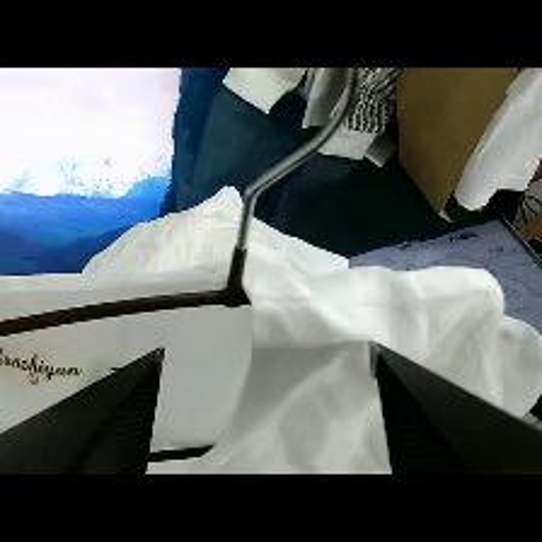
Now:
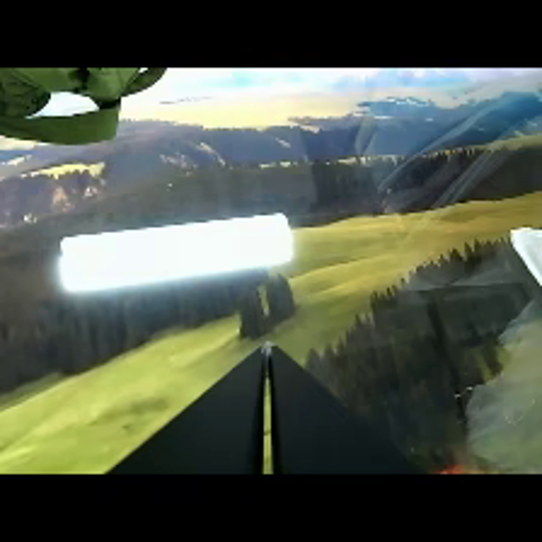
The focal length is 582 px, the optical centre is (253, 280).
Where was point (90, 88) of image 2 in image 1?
out of view
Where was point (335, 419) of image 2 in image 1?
on the gripper
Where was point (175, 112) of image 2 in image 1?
out of view
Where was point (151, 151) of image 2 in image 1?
out of view
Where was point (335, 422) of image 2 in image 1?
on the gripper
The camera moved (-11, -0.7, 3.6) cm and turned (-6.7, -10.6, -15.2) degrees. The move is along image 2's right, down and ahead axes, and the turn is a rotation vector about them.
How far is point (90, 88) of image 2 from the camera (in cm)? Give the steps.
Match in image 1: out of view, so can't triangulate
Depth: about 53.6 cm
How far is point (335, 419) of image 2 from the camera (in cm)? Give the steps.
Match in image 1: it moves with the camera, so can't triangulate
Depth: about 13.0 cm
